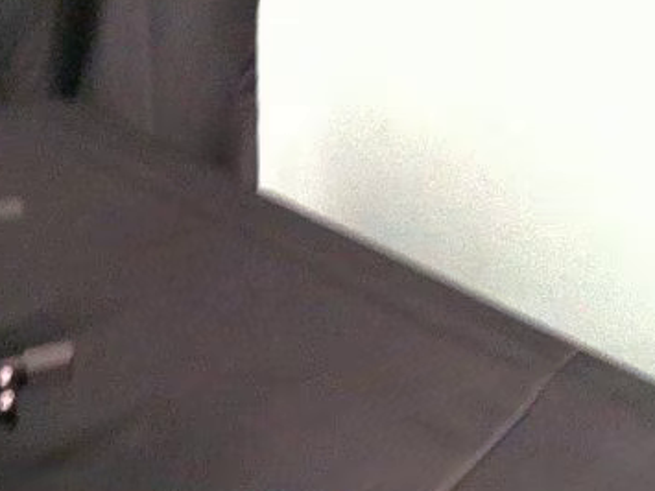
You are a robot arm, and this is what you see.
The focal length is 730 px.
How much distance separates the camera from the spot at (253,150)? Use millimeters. Somewhere near 805 mm.
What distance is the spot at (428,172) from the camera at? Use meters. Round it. 0.83 m.
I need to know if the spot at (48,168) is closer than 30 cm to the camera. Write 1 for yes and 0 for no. 0
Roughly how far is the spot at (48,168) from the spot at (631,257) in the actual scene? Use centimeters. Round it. It's about 53 cm.
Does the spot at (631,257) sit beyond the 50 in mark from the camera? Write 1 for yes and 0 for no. 0
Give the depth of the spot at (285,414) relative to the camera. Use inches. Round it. Depth: 15 in.
